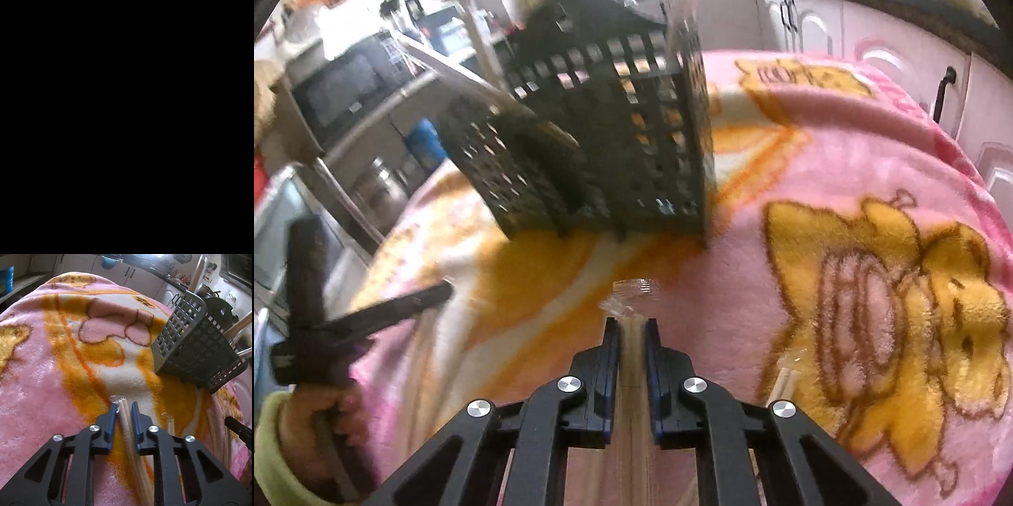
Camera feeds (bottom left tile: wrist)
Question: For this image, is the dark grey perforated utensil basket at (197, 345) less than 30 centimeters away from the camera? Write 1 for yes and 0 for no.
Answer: 1

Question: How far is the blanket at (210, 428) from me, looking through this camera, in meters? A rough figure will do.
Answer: It's about 0.17 meters away.

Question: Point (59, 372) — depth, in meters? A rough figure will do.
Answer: Maybe 0.11 meters.

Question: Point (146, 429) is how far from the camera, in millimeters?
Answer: Somewhere near 81 millimeters.

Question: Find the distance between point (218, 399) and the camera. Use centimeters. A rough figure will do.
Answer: Around 23 centimeters.

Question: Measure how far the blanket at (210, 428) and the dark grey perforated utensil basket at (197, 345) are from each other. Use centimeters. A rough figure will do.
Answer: That's roughly 15 centimeters.

